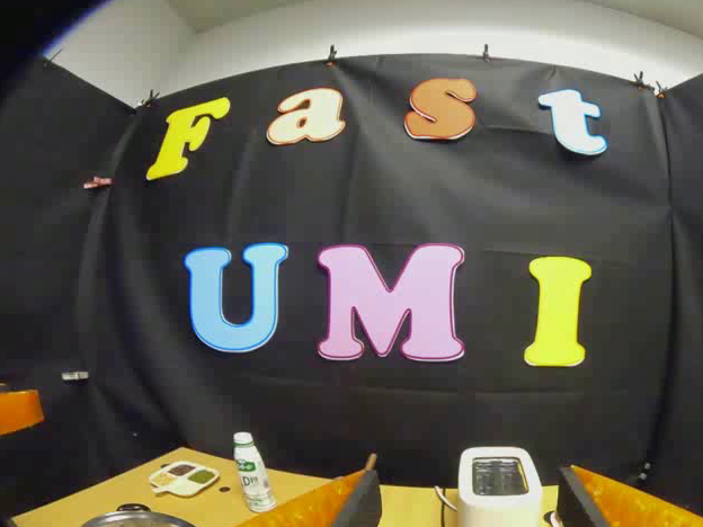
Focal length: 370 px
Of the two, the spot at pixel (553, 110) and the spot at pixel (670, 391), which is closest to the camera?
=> The spot at pixel (670, 391) is closer.
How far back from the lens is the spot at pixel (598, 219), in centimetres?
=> That's 82.7 centimetres.
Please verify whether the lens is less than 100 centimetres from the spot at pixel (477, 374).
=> yes
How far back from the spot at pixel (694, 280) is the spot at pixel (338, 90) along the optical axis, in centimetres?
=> Around 40.2 centimetres deeper.
